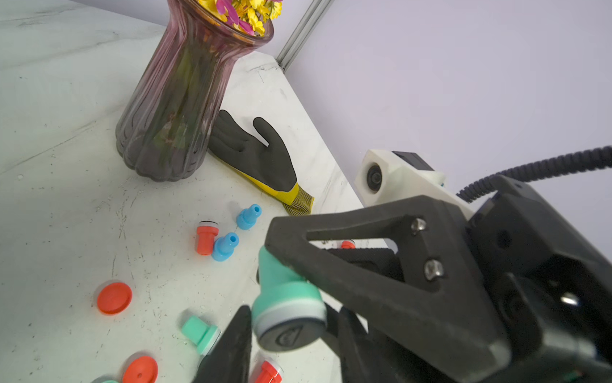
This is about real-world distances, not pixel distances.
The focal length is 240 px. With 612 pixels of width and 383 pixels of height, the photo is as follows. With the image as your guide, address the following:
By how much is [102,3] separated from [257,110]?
0.300 meters

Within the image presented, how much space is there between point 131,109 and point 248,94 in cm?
29.2

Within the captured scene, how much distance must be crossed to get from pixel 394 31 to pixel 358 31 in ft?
0.302

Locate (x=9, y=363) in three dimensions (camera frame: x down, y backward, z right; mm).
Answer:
(118, -177, -218)

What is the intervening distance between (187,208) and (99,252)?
101 millimetres

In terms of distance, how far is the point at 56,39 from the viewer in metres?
0.304

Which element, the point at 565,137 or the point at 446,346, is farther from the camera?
the point at 565,137

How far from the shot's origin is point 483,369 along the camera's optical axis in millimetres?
72

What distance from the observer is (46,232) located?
22.0cm

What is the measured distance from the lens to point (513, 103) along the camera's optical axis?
0.458 metres

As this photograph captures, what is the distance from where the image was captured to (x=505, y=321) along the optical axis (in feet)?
0.248

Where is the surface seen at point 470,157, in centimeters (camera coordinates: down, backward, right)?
(-6.8, -51.5, 34.1)

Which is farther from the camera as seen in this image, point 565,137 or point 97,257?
point 565,137

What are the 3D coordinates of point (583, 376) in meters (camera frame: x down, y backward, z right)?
(0.047, -0.071, 0.075)

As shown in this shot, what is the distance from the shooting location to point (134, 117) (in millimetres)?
256

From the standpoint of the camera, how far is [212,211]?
33.9cm

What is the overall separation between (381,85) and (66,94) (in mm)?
582

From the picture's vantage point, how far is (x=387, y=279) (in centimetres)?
8.6

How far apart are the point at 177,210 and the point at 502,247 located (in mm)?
320

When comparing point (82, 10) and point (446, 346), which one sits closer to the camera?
point (446, 346)

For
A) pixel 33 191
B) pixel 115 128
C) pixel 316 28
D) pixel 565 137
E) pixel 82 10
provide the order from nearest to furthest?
pixel 33 191 → pixel 115 128 → pixel 82 10 → pixel 565 137 → pixel 316 28

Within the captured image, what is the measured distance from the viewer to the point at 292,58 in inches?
28.64

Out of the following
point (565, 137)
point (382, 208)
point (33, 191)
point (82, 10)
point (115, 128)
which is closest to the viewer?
point (382, 208)
